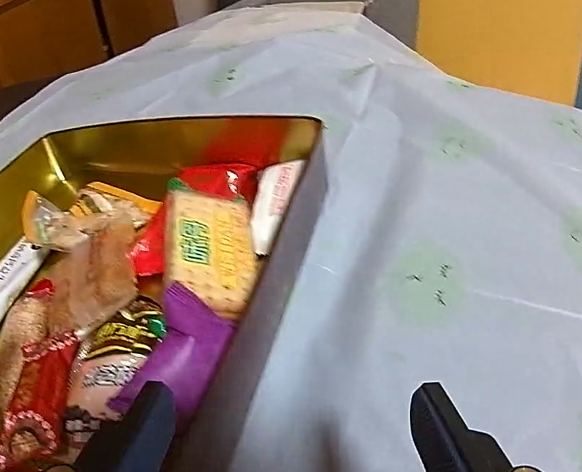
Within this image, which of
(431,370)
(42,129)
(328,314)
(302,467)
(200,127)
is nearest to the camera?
(302,467)

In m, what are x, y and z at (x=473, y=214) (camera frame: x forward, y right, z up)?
(0.285, 0.124, 0.016)

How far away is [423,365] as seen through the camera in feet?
0.668

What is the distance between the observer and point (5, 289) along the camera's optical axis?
25.7cm

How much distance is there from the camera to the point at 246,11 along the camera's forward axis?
85.5 centimetres

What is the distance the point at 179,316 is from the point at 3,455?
10.2 cm

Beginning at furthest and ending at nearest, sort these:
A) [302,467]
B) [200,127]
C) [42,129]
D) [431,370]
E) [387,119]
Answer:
[42,129] > [387,119] > [200,127] > [431,370] > [302,467]

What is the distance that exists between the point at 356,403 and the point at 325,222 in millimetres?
130

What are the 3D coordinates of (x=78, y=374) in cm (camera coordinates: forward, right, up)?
(18.6, -10.2, -6.4)

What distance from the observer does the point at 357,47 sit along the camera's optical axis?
21.52 inches

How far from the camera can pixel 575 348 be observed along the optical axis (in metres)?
0.199

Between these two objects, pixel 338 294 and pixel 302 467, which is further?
pixel 338 294

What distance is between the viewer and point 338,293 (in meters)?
0.245

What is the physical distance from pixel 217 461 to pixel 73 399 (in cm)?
7.2

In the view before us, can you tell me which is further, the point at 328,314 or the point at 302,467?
the point at 328,314

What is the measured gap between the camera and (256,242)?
0.264 m

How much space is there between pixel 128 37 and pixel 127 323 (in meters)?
1.294

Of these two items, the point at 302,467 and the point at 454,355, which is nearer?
the point at 302,467

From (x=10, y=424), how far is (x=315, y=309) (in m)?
0.165

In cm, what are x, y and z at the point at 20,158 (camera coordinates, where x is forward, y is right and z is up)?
(34.1, -24.2, 7.4)

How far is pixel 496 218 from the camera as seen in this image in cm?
28.0

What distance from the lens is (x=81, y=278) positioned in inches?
8.94

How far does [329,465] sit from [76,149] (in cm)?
34.7
